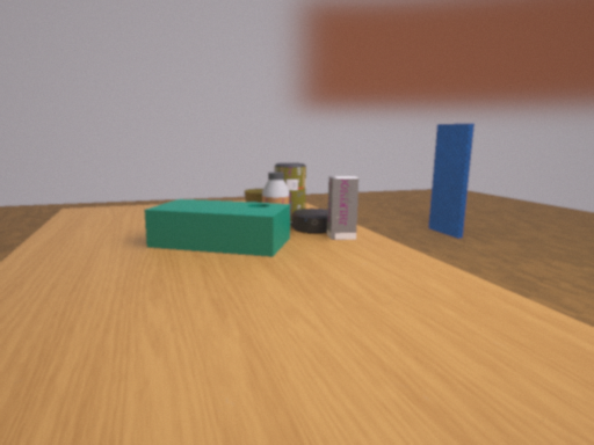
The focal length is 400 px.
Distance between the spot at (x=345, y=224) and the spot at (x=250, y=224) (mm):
186
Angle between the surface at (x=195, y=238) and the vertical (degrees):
0
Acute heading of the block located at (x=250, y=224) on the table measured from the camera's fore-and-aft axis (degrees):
78
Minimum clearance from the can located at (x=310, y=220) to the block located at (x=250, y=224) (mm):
45
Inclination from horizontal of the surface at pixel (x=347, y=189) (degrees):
90
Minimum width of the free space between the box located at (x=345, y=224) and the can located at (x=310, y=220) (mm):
10
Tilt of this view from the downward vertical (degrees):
78
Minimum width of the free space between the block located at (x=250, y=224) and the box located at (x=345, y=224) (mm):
71
